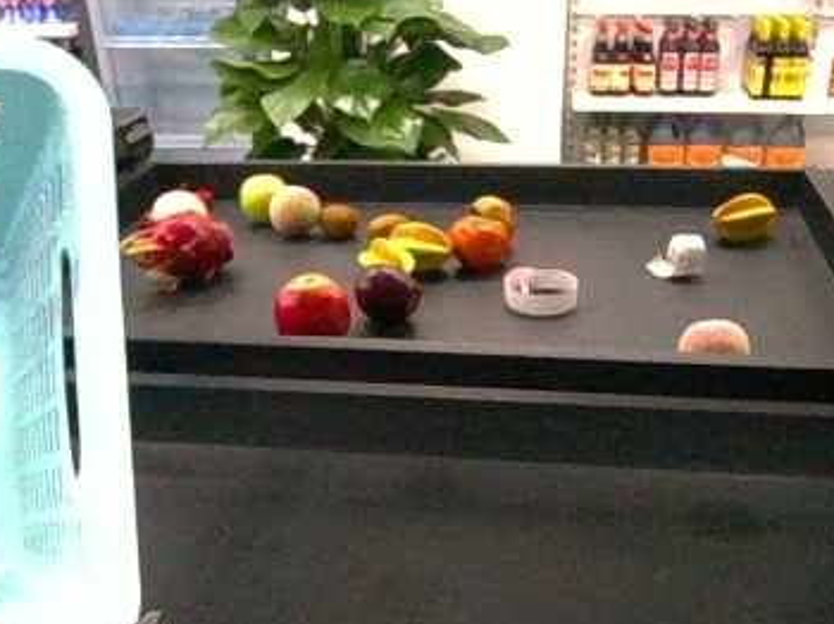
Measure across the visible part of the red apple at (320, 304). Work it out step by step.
Physical size ≈ 8.8 cm
Opposite edges: (275, 304), (349, 304)
Size in pixels = 349 - 275 = 74 px
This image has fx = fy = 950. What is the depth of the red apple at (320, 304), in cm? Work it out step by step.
Distance = focal length × physical size / size in pixels = 950 × 8.8 / 74 = 113.0 cm
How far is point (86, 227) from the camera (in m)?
0.406
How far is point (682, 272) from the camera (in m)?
1.331
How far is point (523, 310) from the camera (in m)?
1.241
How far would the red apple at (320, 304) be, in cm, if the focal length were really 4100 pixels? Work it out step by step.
Distance = focal length × physical size / size in pixels = 4100 × 8.8 / 74 = 487.6 cm
